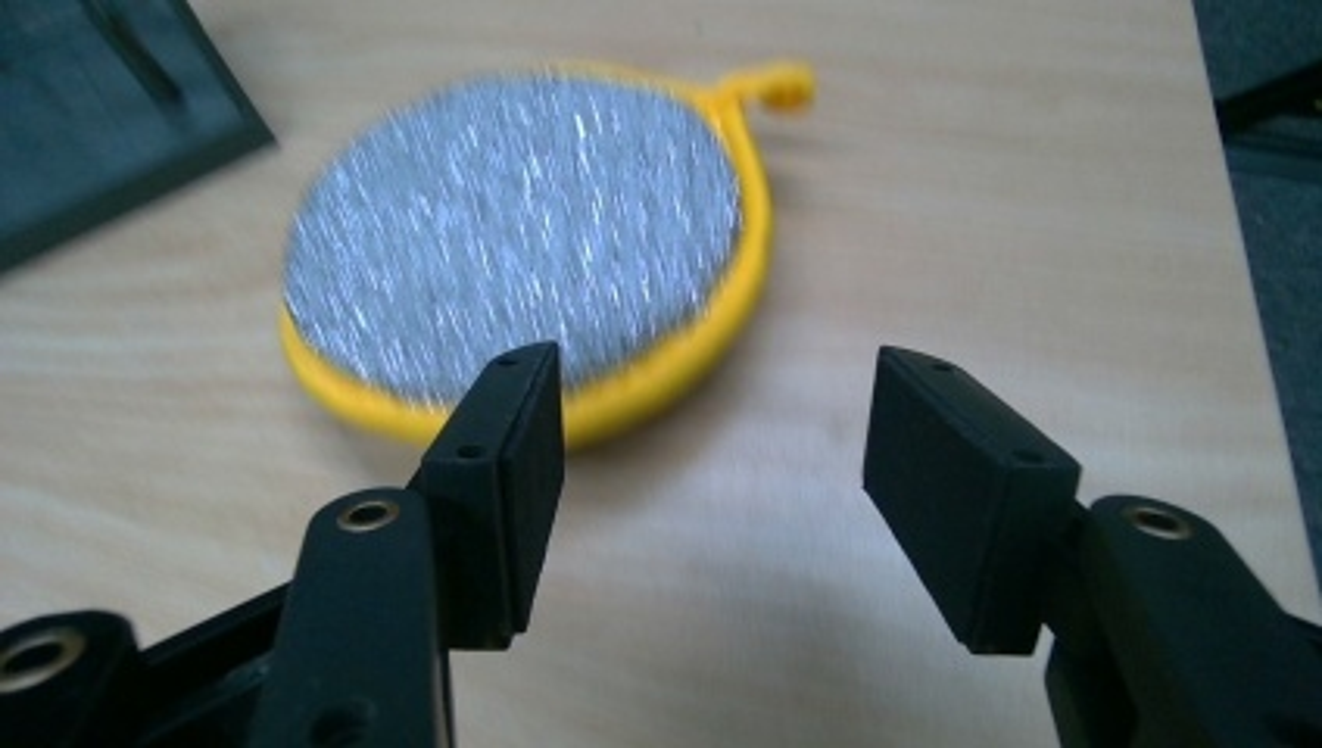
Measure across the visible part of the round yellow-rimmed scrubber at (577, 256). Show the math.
True size ≈ 10.8 cm
Edge pixels: (287, 260), (767, 254)
Size in pixels = √((767 − 287)² + (260 − 254)²) = 480 px
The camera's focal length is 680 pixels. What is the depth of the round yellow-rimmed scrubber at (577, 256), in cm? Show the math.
Distance from the camera = focal length × true size ÷ size in pixels = 680 × 10.8 ÷ 480 = 15.3 cm
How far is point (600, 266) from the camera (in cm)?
14.4
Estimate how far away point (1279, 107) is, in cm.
85.1
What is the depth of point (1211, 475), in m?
0.139
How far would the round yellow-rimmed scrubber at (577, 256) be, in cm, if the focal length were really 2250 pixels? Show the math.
Distance from the camera = focal length × true size ÷ size in pixels = 2250 × 10.8 ÷ 480 = 50.6 cm
